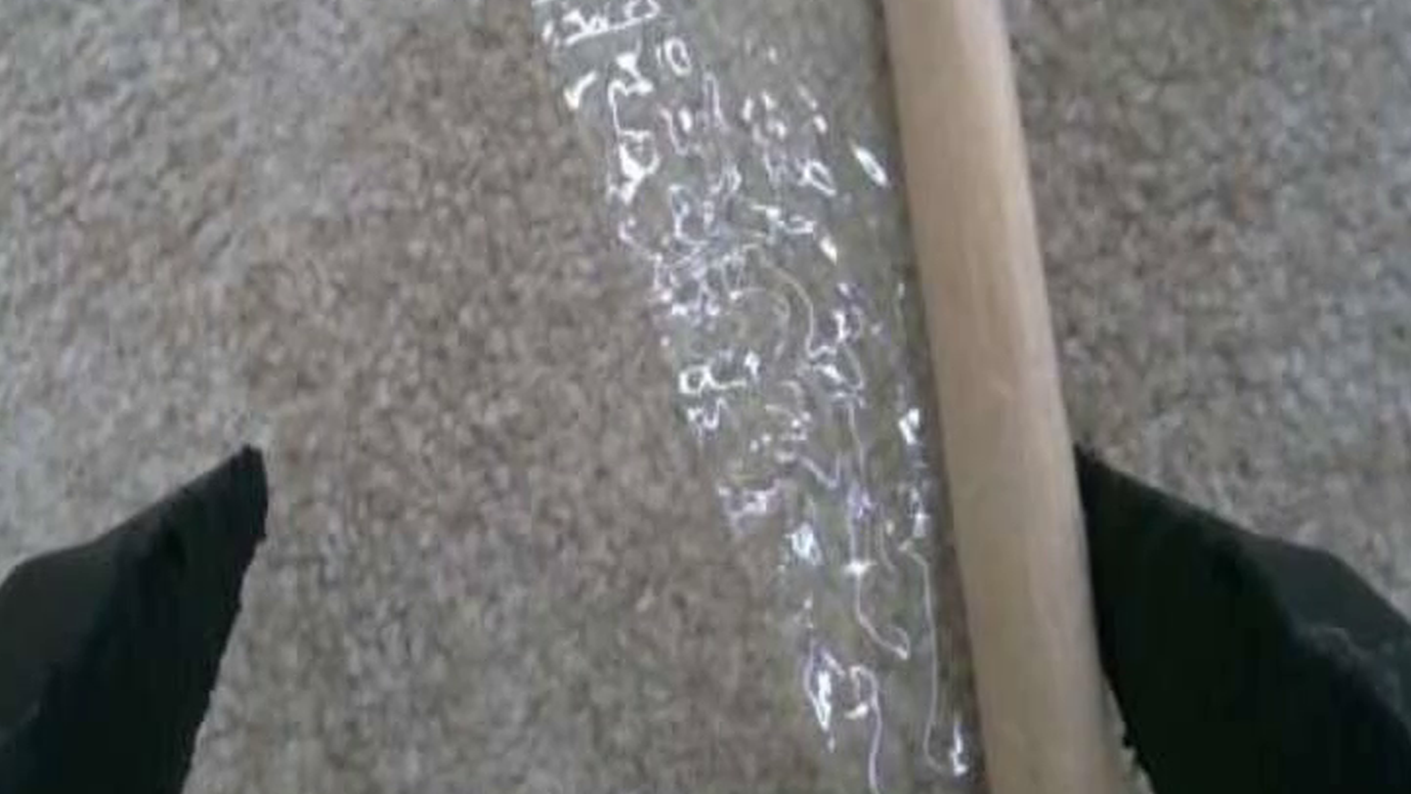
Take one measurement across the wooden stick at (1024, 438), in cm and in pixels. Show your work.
True size ≈ 1.4 cm
Edge pixels: (944, 450), (1068, 433)
Apparent size = sqrt((1068 - 944)^2 + (450 - 433)^2) = 125 px
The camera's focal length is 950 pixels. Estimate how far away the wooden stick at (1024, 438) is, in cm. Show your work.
Depth = focal length * true size / apparent size = 950 * 1.4 / 125 = 10.6 cm
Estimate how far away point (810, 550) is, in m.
0.12
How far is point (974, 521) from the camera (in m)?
0.11
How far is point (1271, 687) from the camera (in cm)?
8.6
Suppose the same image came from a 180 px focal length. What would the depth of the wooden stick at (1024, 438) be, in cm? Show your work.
Depth = focal length * true size / apparent size = 180 * 1.4 / 125 = 2.0 cm
